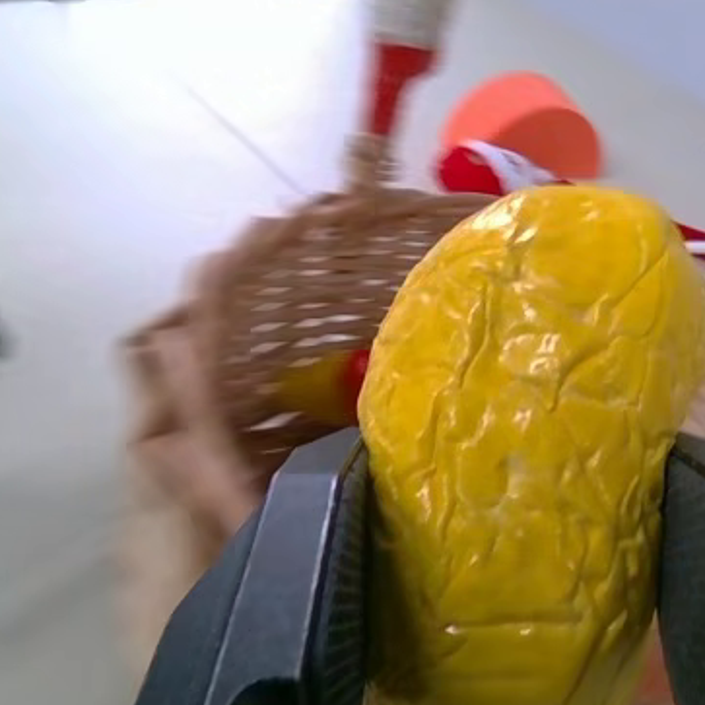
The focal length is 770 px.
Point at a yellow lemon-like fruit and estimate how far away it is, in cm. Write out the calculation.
Location: (542, 344)
Edge pixels: (368, 450), (659, 511)
Span in the image = sqrt((659 - 368)^2 + (511 - 450)^2) = 297 px
Actual span: about 3.3 cm
Depth = focal length * actual span / span in the image = 770 * 3.3 / 297 = 8.6 cm
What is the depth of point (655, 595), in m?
0.09
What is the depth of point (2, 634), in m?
0.22
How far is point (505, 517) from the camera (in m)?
0.08
